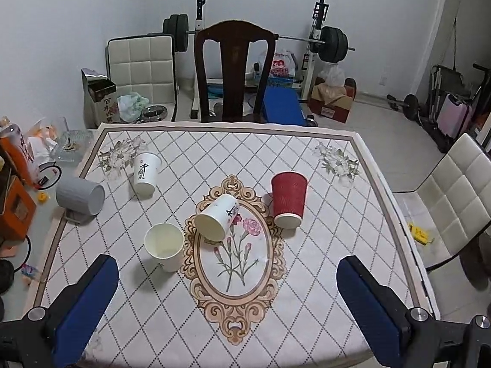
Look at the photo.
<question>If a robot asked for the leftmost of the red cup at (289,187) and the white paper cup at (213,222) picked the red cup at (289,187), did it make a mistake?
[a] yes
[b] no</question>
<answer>a</answer>
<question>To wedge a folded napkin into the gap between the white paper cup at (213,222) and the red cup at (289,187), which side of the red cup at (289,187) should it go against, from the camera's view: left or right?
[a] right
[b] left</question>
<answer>b</answer>
